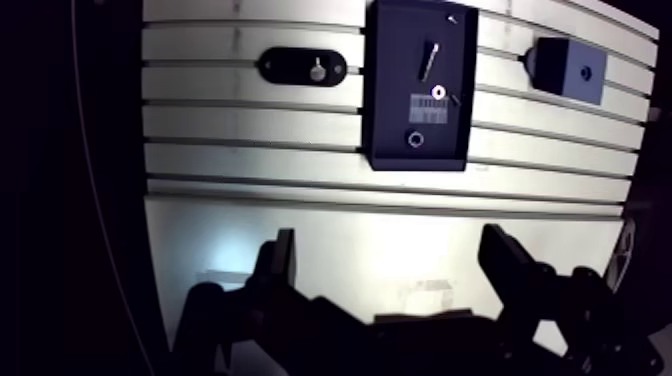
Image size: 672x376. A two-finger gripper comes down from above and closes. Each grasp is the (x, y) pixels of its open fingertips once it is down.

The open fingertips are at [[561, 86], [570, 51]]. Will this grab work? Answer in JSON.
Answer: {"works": false, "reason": "too_narrow"}

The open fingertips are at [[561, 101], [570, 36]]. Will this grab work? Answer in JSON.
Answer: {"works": true}

